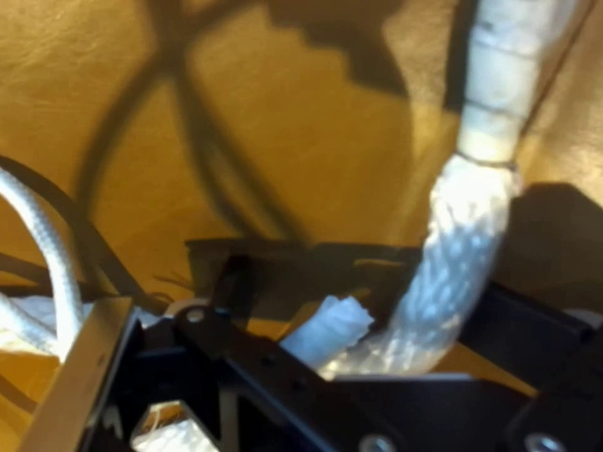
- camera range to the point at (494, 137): 12.7 cm
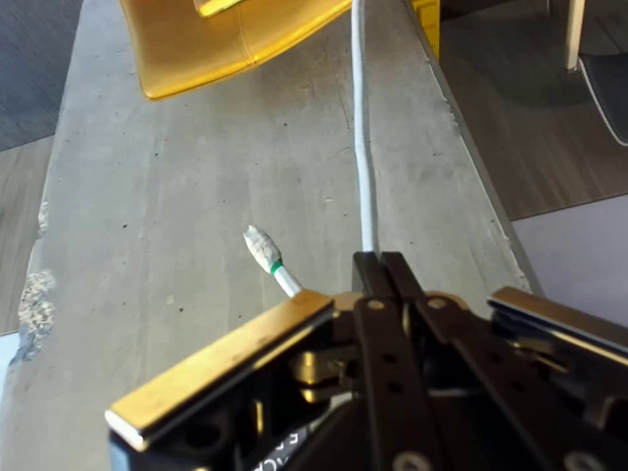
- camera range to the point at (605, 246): 114.6 cm
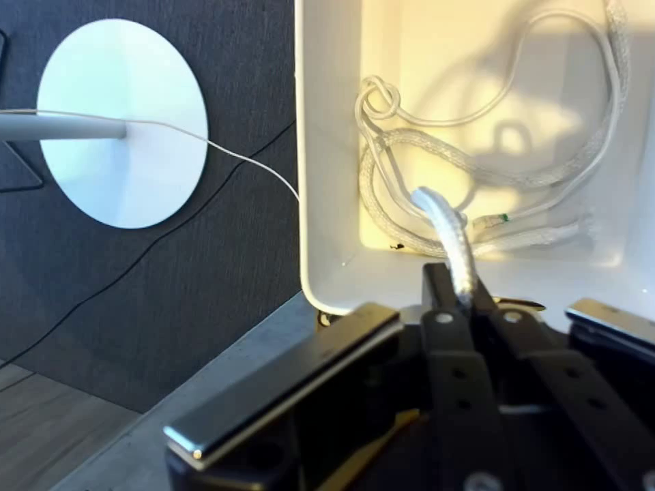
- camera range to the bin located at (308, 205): 38.7 cm
